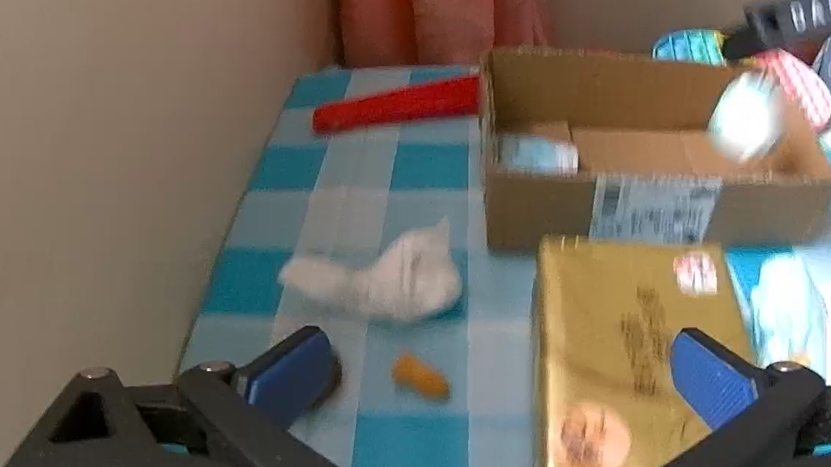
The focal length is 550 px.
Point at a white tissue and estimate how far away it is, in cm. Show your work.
Location: (415, 281)
Opposite edges: (310, 299), (454, 263)
Span in pixels = √((454 − 310)² + (299 − 263)²) = 148 px
Physical span ≈ 7.9 cm
Distance = focal length × physical span ÷ span in pixels = 550 × 7.9 ÷ 148 = 29.4 cm
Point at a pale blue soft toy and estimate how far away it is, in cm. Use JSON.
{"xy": [789, 314], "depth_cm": 26.0}
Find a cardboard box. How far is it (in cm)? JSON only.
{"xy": [653, 181], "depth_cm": 29.2}
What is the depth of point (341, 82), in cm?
49.0
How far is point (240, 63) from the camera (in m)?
0.36
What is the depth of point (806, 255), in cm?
33.6
